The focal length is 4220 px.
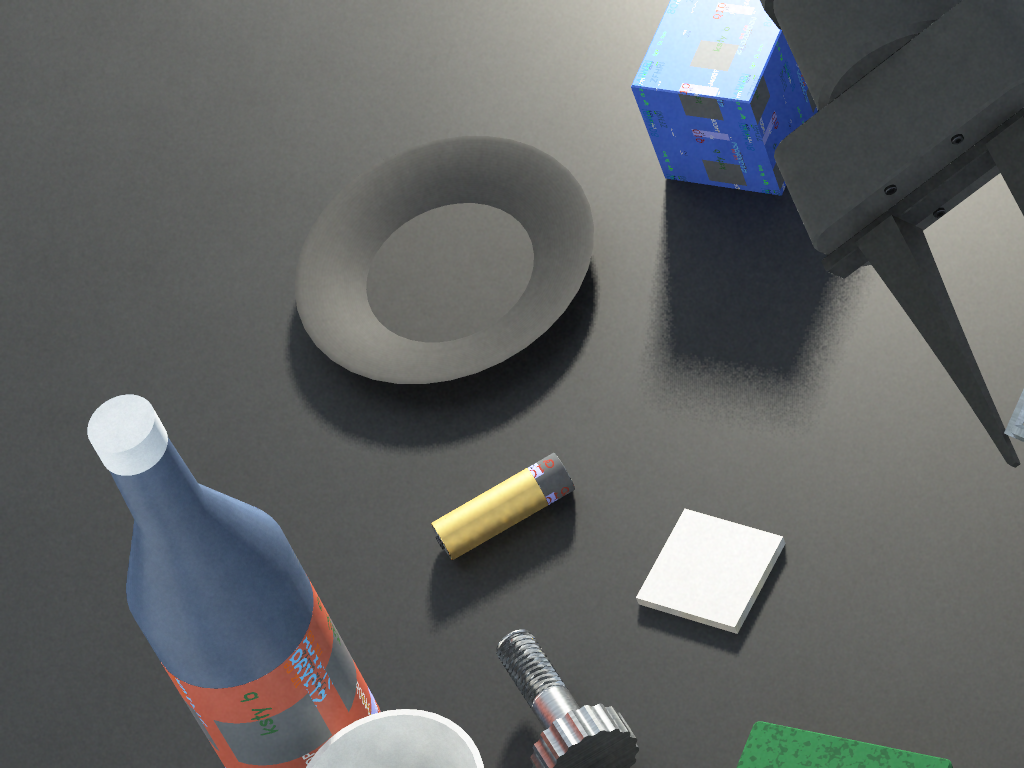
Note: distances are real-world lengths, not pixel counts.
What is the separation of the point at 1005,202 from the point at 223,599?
498 mm

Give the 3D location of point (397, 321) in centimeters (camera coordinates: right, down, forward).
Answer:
(-5.9, -3.2, 216.3)

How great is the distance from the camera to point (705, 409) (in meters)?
2.083

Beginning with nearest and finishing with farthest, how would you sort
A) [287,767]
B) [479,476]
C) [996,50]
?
[996,50] → [287,767] → [479,476]

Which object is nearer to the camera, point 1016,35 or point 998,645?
point 1016,35

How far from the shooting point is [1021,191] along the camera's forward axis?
5.272ft

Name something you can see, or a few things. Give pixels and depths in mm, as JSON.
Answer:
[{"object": "battery", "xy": [502, 506], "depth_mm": 2057}, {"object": "bottle", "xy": [226, 604], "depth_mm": 1836}]

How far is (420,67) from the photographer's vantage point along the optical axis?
2269 millimetres

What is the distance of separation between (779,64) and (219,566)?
458mm

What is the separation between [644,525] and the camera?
6.729 feet

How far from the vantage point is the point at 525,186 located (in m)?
2.184

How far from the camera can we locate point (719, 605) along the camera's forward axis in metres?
2.005

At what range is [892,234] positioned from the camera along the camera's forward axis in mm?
1638

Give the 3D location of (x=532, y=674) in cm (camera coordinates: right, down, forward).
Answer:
(1.0, 13.6, 197.7)

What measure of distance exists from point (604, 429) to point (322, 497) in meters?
0.146

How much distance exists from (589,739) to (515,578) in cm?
14.2

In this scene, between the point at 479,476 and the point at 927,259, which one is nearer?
the point at 927,259

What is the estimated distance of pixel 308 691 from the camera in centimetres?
189.5
